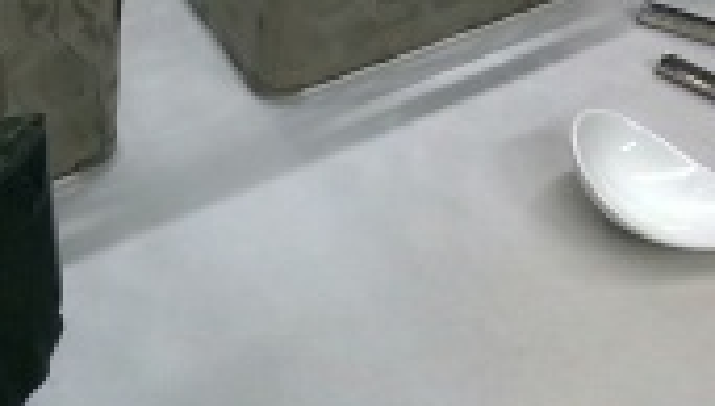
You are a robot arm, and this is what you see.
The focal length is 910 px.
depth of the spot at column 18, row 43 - 197 millimetres
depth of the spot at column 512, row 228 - 267 millimetres
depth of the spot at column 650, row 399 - 243 millimetres
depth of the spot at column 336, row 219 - 257 millimetres
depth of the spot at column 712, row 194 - 276 millimetres
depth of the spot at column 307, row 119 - 278 millimetres
